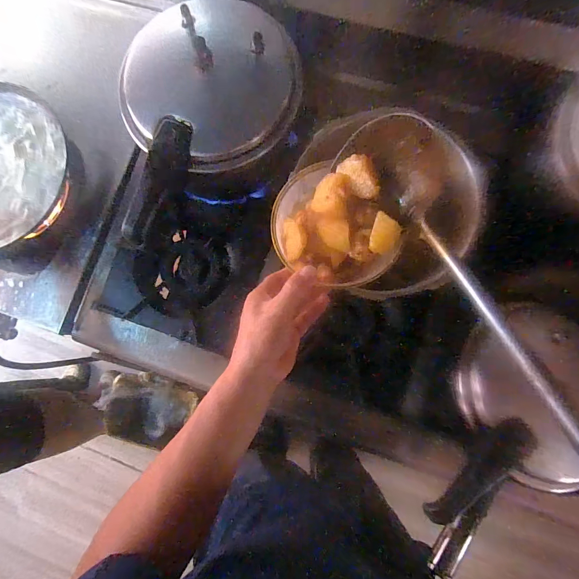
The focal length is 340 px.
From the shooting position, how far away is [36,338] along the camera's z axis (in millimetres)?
1268

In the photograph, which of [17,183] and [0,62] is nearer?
[17,183]

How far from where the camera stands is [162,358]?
26.11 inches

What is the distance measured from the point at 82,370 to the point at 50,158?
1.01 meters

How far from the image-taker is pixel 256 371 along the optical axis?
33.8 cm

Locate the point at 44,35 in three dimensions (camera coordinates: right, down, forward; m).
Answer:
(-0.860, -0.878, 1.158)

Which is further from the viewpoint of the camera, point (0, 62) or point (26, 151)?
point (0, 62)

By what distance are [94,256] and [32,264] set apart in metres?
0.14

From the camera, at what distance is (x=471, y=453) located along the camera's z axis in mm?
519

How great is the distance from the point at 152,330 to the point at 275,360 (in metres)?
0.42

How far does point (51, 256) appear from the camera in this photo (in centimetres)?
68.1

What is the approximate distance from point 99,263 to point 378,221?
588 millimetres

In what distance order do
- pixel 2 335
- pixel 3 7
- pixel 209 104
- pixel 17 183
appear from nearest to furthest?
pixel 209 104 → pixel 17 183 → pixel 2 335 → pixel 3 7

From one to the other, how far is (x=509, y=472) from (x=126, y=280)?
2.402 feet

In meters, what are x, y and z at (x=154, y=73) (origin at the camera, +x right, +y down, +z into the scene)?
(-0.210, -0.326, 0.521)

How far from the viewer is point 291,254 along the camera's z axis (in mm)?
409

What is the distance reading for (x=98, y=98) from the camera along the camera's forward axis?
700 mm

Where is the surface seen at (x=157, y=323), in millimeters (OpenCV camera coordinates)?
(-280, 73, 679)

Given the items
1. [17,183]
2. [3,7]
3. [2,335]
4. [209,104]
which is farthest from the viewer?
[3,7]

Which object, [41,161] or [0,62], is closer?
[41,161]

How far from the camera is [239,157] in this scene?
1.803 ft

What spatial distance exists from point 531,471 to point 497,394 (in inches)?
4.33

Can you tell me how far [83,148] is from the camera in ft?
2.30
